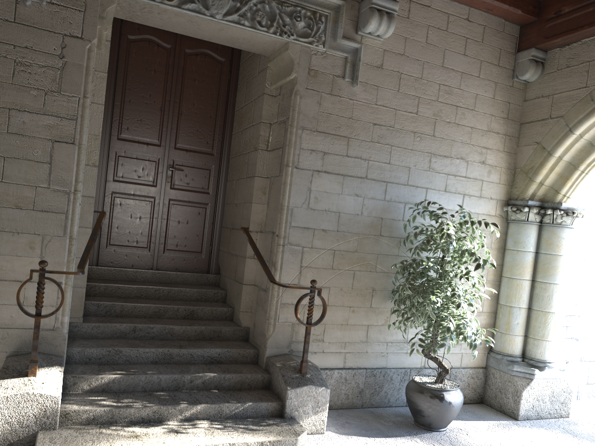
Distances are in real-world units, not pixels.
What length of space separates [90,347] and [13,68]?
1.68 metres

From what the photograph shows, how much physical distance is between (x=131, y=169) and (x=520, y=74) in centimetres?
327

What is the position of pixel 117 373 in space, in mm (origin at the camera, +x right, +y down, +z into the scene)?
(-1084, 764, 3101)

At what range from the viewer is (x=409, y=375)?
4046 millimetres

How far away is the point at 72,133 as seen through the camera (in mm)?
2974

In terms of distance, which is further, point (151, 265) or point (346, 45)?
point (151, 265)

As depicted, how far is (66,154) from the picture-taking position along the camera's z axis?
297 centimetres

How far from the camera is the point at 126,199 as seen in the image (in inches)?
167

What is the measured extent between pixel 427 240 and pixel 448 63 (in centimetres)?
152

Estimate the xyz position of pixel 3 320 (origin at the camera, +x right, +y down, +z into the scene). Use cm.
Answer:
(-166, 42, 291)

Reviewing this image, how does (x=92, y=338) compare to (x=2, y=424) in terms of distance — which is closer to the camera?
(x=2, y=424)

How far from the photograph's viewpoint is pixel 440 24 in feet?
12.8

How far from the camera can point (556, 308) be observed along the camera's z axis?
4108 mm

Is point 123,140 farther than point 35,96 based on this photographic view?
Yes

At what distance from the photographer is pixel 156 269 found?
4381 millimetres

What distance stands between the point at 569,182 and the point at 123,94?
3.62 metres

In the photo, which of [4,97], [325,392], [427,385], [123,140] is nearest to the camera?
[4,97]

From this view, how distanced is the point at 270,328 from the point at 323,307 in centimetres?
45

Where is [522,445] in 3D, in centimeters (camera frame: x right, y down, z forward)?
(154, 136, 353)

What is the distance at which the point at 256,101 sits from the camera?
398cm

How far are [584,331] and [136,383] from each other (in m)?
4.00

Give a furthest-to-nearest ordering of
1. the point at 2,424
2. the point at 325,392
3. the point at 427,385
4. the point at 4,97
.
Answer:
1. the point at 427,385
2. the point at 325,392
3. the point at 4,97
4. the point at 2,424

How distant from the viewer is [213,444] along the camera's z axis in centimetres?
273
